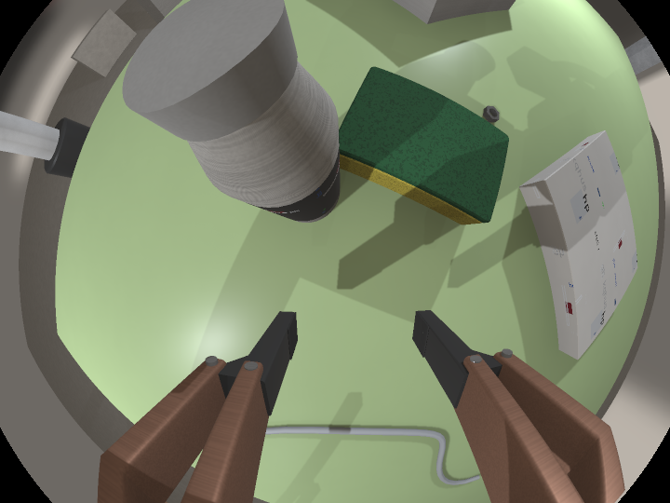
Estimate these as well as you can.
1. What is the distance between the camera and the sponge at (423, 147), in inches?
Roughly 4.5 in.
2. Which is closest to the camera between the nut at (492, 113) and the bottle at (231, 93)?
The bottle is closer to the camera.
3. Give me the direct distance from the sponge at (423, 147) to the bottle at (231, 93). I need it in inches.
Straight line: 4.6 in.
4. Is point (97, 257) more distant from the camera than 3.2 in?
yes
